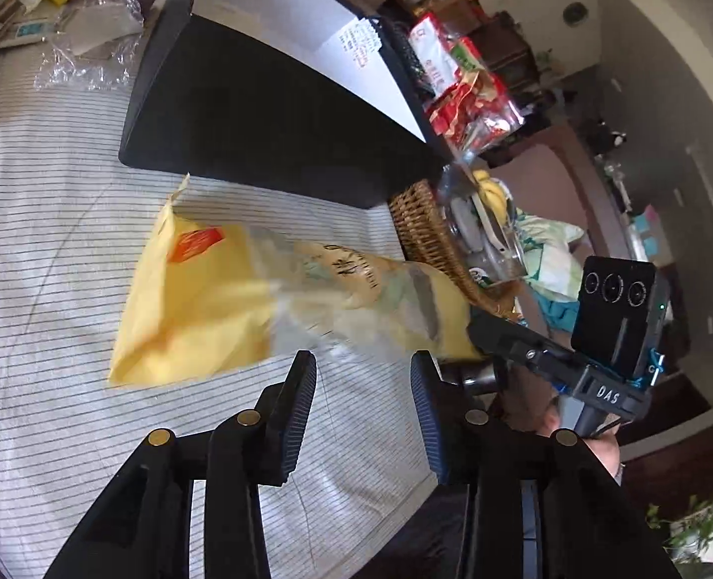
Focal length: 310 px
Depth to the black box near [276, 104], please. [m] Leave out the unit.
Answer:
0.162
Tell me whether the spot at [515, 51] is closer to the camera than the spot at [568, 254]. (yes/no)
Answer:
No.
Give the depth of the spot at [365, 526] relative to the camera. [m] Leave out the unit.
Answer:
0.207
